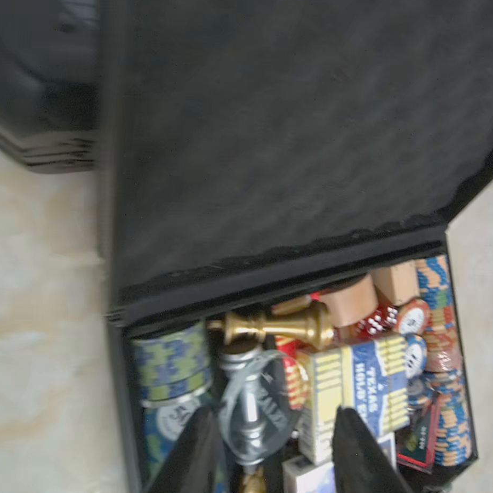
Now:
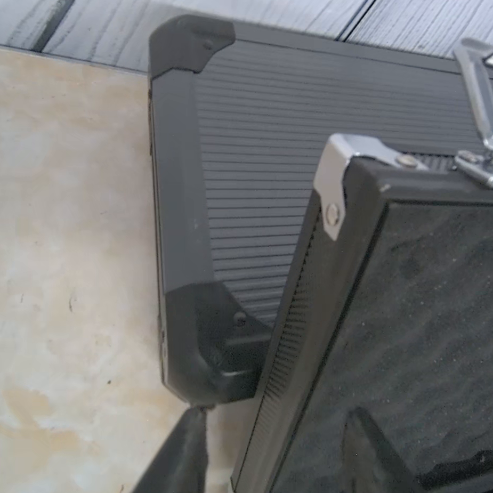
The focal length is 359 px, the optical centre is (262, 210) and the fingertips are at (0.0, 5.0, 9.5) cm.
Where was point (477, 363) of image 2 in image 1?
[350, 105]
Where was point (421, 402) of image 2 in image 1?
[294, 151]
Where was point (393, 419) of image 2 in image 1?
[267, 172]
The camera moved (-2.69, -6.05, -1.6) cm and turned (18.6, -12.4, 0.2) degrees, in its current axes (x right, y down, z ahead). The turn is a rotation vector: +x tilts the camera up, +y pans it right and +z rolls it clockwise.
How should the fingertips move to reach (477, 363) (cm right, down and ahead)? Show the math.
In image 1: (350, 105)
Lens distortion: small, but non-square pixels can throw off triangulation
Depth by eye ~ 15.7 cm
Right of the camera ~ 9.4 cm
Down from the camera ~ 6.2 cm
From the fingertips = (right, down, depth) - fingertips = (9.4, 6.2, 15.7) - (0.0, 5.0, 9.5) = (9.4, 1.2, 6.2) cm
Is that point where the fingertips would close? no
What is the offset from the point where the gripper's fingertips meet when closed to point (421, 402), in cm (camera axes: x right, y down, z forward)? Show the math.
In image 1: (294, 151)
Lens distortion: small, but non-square pixels can throw off triangulation
Depth by eye ~ 16.3 cm
Right of the camera ~ 7.2 cm
Down from the camera ~ 8.1 cm
From the fingertips = (right, down, depth) - fingertips = (7.2, 8.1, 16.3) - (0.0, 5.0, 9.5) = (7.2, 3.1, 6.8) cm
Is that point where the fingertips would close? no
